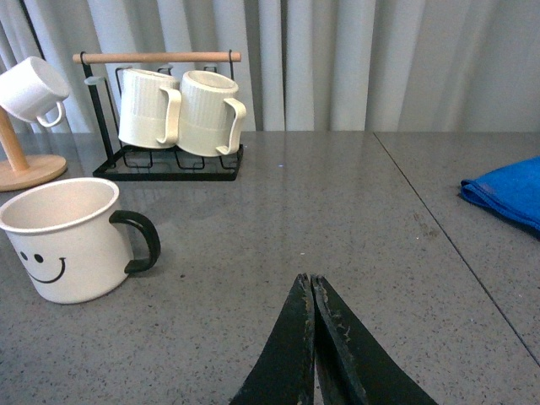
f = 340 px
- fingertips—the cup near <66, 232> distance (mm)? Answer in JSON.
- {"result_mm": 235}
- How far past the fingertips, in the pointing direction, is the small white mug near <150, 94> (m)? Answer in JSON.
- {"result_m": 0.395}
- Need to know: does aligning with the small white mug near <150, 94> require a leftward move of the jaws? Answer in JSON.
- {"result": true}
